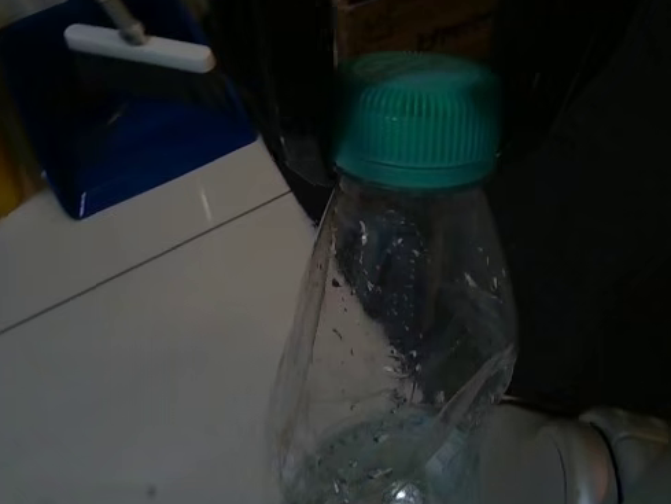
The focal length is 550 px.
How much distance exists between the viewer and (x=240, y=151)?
0.764m

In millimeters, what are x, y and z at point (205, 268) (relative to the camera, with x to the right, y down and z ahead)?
(-160, 20, 680)

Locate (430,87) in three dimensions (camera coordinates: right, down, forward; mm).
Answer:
(13, -23, 75)

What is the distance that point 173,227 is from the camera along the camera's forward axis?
710 mm

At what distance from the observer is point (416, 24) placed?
0.694 m

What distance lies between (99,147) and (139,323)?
0.279 m

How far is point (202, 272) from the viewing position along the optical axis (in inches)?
26.66

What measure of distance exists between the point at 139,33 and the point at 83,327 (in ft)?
1.243

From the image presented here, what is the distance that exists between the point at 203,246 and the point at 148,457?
25.2 cm

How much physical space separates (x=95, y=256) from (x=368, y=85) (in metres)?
0.685

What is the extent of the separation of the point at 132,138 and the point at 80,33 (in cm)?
14.7

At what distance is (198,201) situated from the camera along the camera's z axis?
72.8 centimetres

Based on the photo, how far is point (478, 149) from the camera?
81mm

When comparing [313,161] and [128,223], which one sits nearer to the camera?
[313,161]

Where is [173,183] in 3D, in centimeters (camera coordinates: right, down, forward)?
(-21.7, -9.3, 74.2)

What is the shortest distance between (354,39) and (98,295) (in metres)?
0.440

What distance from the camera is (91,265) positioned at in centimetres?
68.5

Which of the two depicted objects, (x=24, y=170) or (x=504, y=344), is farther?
(x=24, y=170)

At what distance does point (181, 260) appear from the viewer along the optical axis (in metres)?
0.686

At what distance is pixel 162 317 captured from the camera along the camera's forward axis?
2.130 ft

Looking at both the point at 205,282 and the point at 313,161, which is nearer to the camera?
the point at 313,161
